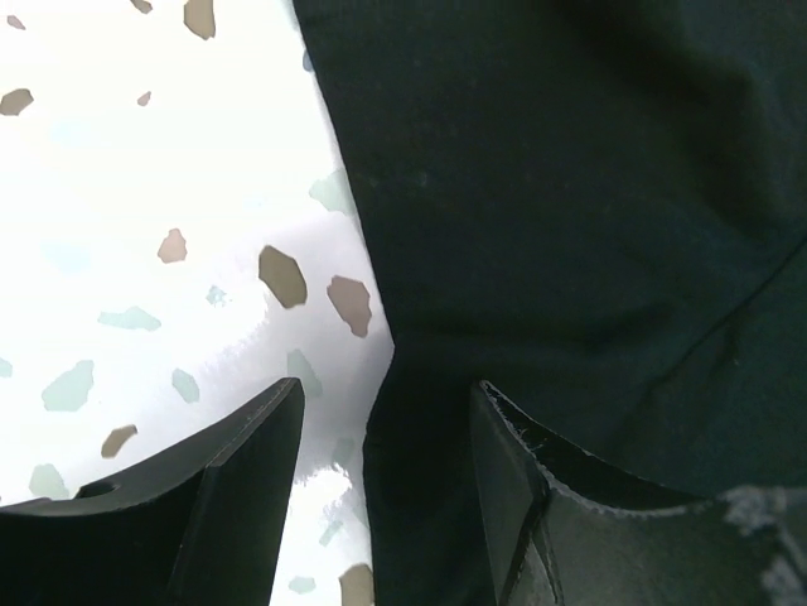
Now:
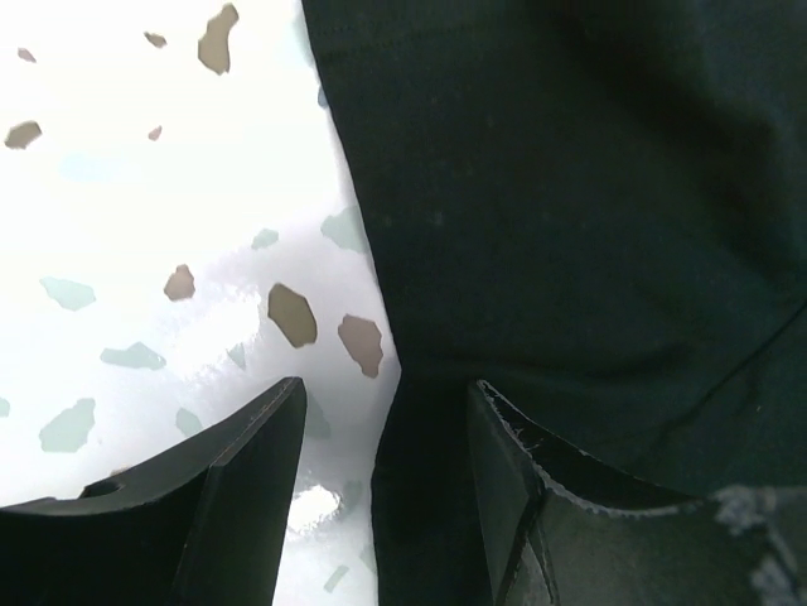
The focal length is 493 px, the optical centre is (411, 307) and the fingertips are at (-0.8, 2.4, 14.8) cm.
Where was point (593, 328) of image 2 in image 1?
[578, 289]
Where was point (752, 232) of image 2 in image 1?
[732, 189]
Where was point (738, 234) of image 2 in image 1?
[718, 191]
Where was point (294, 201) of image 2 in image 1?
[282, 165]
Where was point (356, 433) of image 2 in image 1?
[347, 391]
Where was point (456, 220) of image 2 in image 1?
[441, 181]
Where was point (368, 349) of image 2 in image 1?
[357, 308]
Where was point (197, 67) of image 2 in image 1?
[183, 32]
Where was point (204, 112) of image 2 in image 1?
[191, 78]
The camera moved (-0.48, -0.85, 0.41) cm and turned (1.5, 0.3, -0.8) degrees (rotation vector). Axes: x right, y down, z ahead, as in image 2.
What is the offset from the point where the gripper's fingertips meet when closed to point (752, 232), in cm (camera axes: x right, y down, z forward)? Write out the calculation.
In image 1: (732, 189)
Lens distortion: small
With the camera's turn undone = (732, 189) rotated by (-1.5, -0.3, 0.8) degrees = (728, 207)
Parallax in y = 207 − 232 = -25 px
Pixels from centre = 207 − 307 = -100 px
Depth = (focal length × move down − pixels from centre × move ahead) ÷ parallax = (493 × (-0.85) − (-100) × 0.41) ÷ (-25) = (-419.05 − (-41)) ÷ (-25) = -378.05 ÷ (-25) = 15.1 cm
Right of the camera ≈ 10.6 cm
Down from the camera ≈ -2.3 cm
Offset = (right, down, depth) − fingertips = (10.6, -2.3, 15.1) − (-0.8, 2.4, 14.8) = (11.4, -4.7, 0.3) cm
Between the fingers? no
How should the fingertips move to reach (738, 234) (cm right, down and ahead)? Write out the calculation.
In image 1: (718, 191)
Lens distortion: small
With the camera's turn undone = (718, 191) rotated by (-1.5, -0.3, 0.8) degrees = (714, 209)
Parallax in y = 209 − 234 = -25 px
Pixels from centre = 209 − 307 = -98 px
Depth = (focal length × move down − pixels from centre × move ahead) ÷ parallax = (493 × (-0.85) − (-98) × 0.41) ÷ (-25) = (-419.05 − (-40.18)) ÷ (-25) = -378.87 ÷ (-25) = 15.2 cm
Right of the camera = (x − centre x) × depth ÷ focal length = (738 − 411) × 15.2 ÷ 493 = 10.1 cm
Down from the camera = (y − centre y) × depth ÷ focal length = (234 − 307) × 15.2 ÷ 493 = -2.3 cm
Offset = (right, down, depth) − fingertips = (10.1, -2.3, 15.2) − (-0.8, 2.4, 14.8) = (10.9, -4.7, 0.4) cm
Between the fingers? no
